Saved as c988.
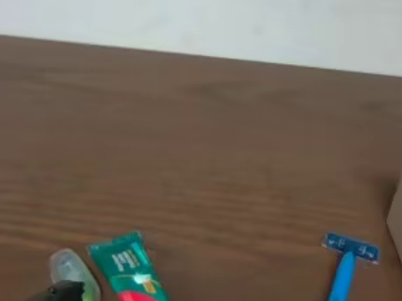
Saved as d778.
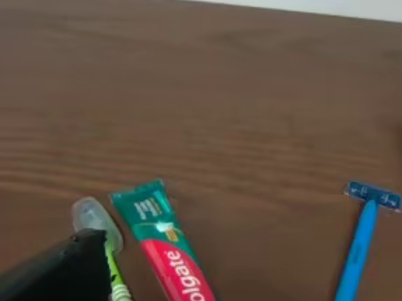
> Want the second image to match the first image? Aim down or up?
up
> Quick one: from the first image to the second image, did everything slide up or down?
up
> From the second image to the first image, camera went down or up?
up
